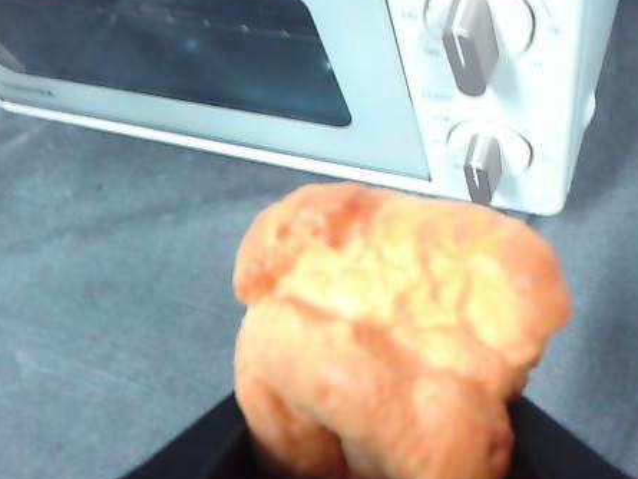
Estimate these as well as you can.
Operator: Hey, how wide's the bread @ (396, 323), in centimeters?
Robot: Around 4.2 cm, I'd say.
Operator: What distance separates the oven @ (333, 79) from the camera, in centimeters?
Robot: 28.2 cm or so.
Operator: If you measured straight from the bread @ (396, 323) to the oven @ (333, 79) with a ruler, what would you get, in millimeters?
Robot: Roughly 209 mm.
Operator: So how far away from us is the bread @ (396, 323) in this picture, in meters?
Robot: I'd estimate 0.090 m.
